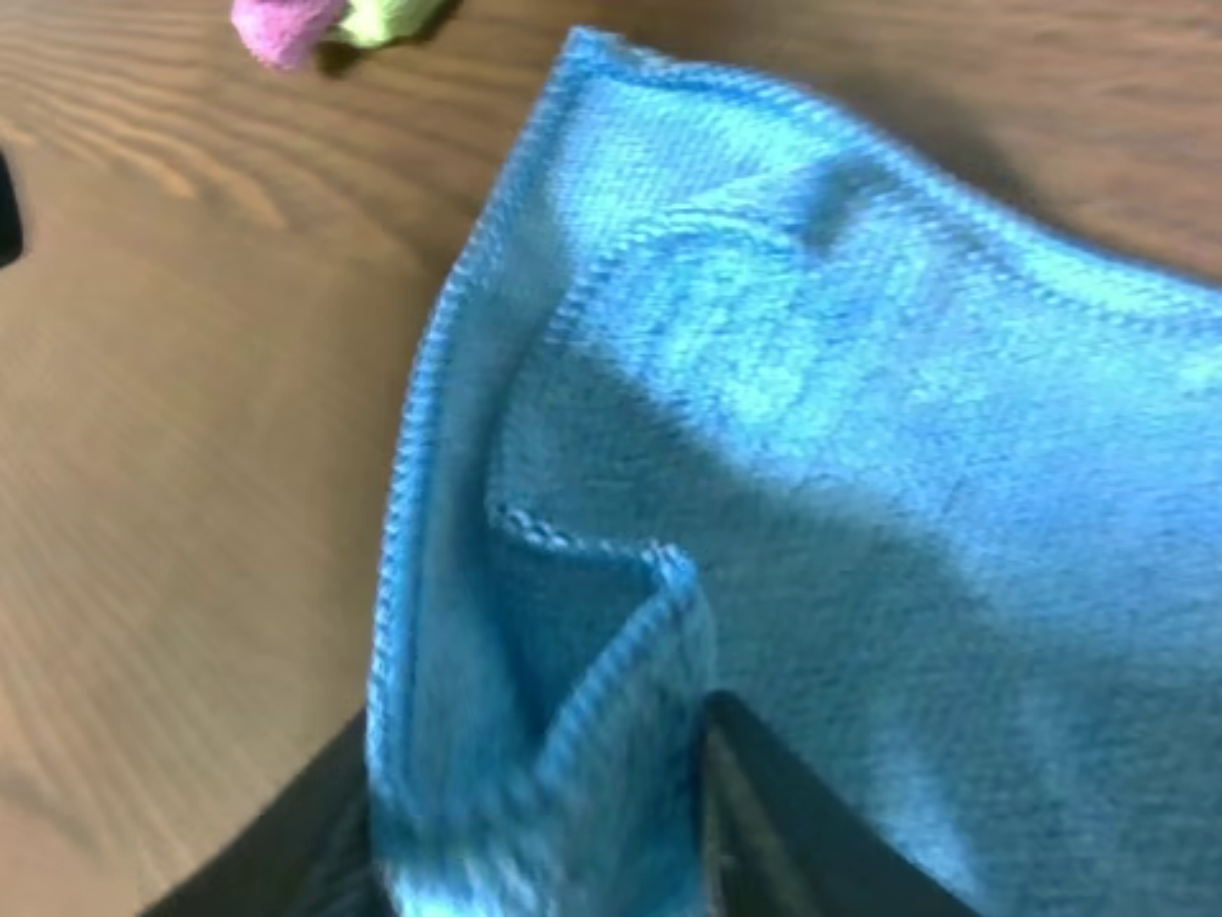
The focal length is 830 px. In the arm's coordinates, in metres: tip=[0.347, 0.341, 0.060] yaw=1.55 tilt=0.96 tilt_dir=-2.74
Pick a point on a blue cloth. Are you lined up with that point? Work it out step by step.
Blue cloth: at (808, 398)
Spot straight below the gripper: (721, 781)
Error right in the picture ≈ 0.026 m
Error up in the picture ≈ 0.065 m
Picture right, in the arm's axes = (cos(yaw), sin(yaw)) = (cos(1.55), sin(1.55)) = (0.021, 1.000)
Picture up, in the arm's axes = (-sin(yaw), cos(yaw)) = (-1.000, 0.021)
Move = error right · picture right + error up · picture up = 0.026 · (0.021, 1.000) + 0.065 · (-1.000, 0.021) = (-0.064, 0.027) m
New position = tip + move = (0.347, 0.341) + (-0.064, 0.027) = (0.283, 0.368) m
Length of the move = √((-0.064)² + 0.027²) = 0.069 m
Lined up (within 0.02 m)? 0.069 ≥ 0.02, so no
